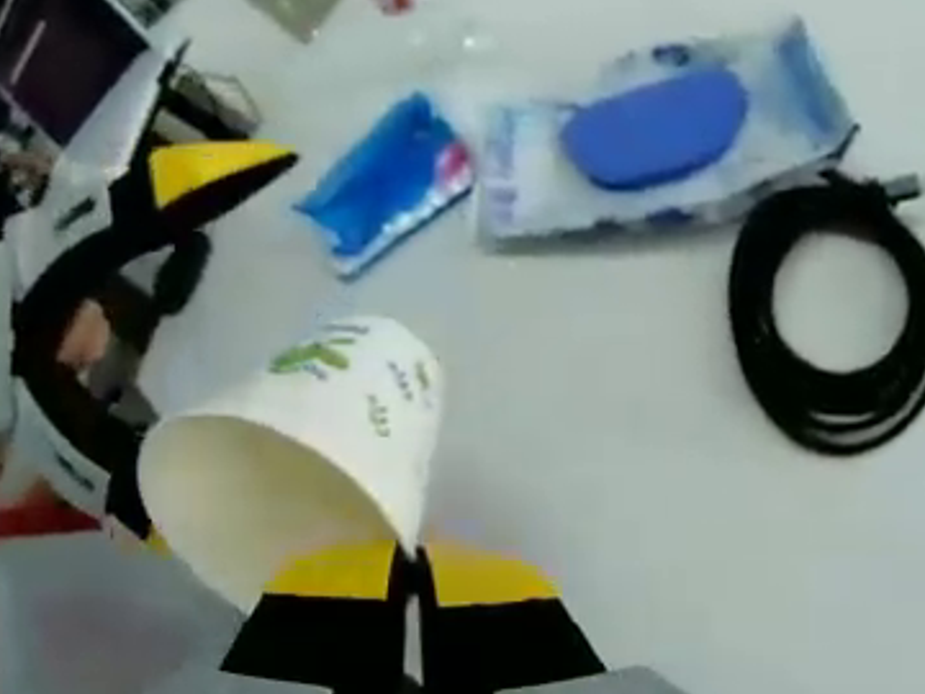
Edge to edge, how wide is the small blue packet near 407,170? A rough figure will do.
Answer:
72 mm
Okay, and how long is the small blue packet near 407,170? A rough figure will do.
Answer:
117 mm
Let me know the depth of the small blue packet near 407,170. A rough figure will do.
Answer:
373 mm
